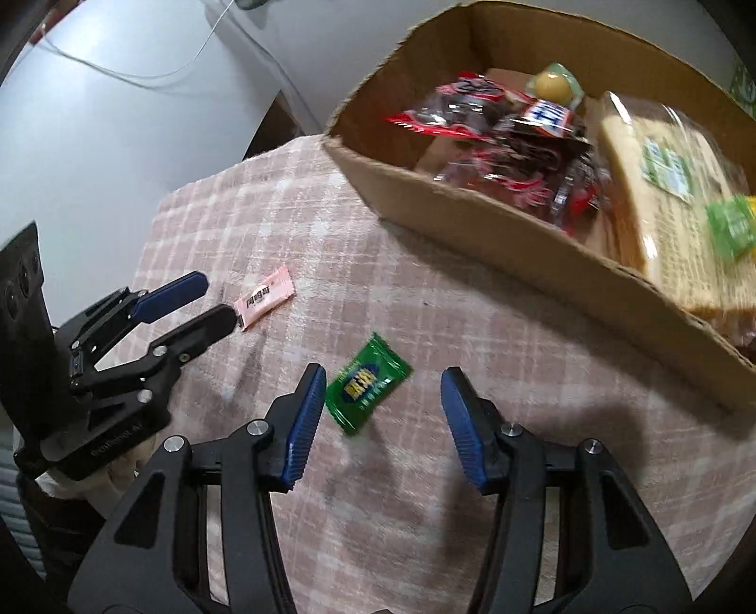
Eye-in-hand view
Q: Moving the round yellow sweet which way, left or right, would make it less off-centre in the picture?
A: left
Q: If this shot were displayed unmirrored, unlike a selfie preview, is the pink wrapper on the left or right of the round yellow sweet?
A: left
